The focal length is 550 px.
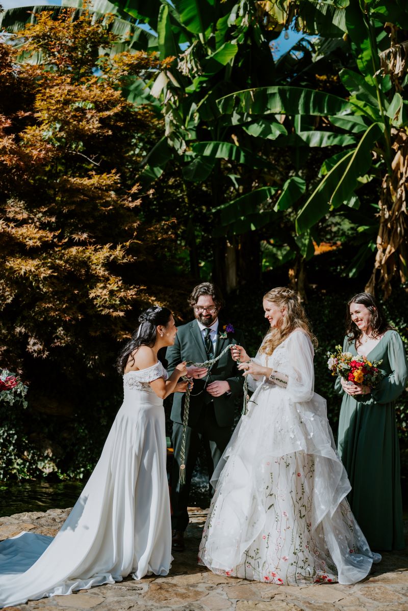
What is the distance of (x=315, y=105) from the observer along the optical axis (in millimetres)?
8039

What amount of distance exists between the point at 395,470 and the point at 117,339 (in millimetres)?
3943

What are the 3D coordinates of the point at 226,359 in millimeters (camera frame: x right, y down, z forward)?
(197, 473, 4762)

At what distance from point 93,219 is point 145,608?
5.30 meters

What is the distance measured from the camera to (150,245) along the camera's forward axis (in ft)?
25.9

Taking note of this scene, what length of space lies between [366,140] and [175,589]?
6041 millimetres

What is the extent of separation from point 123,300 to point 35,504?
2.83 meters

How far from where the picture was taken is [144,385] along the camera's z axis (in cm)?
399

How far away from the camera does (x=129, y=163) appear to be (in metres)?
9.20

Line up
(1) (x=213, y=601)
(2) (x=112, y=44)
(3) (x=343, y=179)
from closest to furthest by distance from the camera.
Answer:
(1) (x=213, y=601), (3) (x=343, y=179), (2) (x=112, y=44)

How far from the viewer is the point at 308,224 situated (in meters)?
7.61

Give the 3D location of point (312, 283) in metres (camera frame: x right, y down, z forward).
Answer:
(2.32, -0.47, 11.71)

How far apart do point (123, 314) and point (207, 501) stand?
2840mm

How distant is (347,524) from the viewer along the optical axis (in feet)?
13.8

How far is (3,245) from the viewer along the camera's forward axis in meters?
7.13

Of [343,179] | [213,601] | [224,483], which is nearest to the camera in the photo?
[213,601]

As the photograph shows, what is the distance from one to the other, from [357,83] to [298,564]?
6.42 meters

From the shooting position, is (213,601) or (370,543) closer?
(213,601)

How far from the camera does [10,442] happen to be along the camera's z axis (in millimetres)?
8203

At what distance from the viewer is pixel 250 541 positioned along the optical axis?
380cm

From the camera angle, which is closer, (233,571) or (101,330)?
(233,571)

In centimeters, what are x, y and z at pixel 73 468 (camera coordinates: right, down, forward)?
(-200, 250, 839)

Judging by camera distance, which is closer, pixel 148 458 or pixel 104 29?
pixel 148 458
